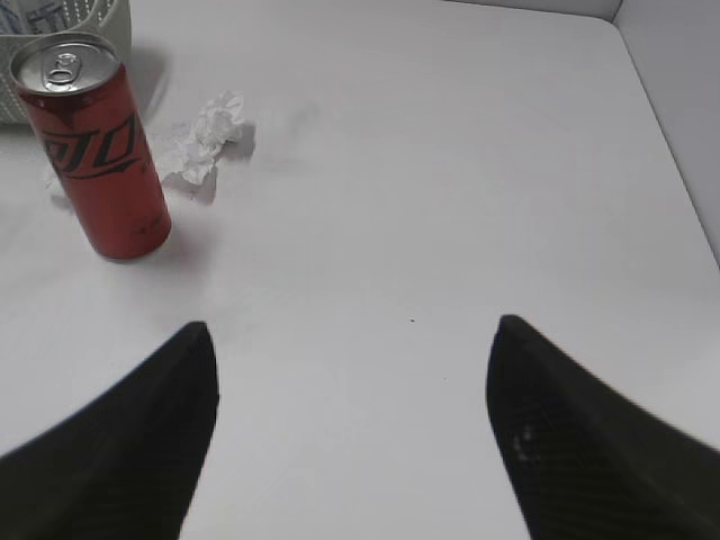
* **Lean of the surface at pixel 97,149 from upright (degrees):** 3°
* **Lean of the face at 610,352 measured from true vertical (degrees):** 90°
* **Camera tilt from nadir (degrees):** 37°
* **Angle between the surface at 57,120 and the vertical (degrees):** 2°
